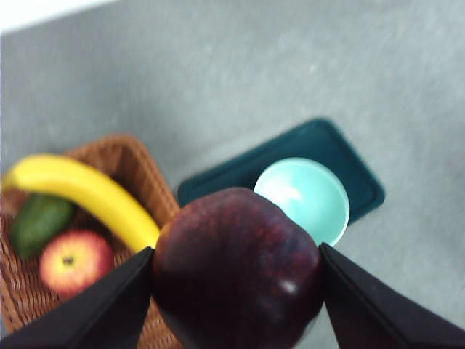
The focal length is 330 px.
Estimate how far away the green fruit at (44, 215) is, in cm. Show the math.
True size ≈ 7.2 cm
Endpoints: (12, 245), (63, 198)
Apparent size = sqrt((63 - 12)^2 + (245 - 198)^2) = 69 px
Distance from the camera = focal length * true size / apparent size = 330 * 7.2 / 69 = 34.4 cm
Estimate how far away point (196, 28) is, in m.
0.559
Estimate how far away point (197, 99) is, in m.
0.508
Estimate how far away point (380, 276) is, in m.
0.440
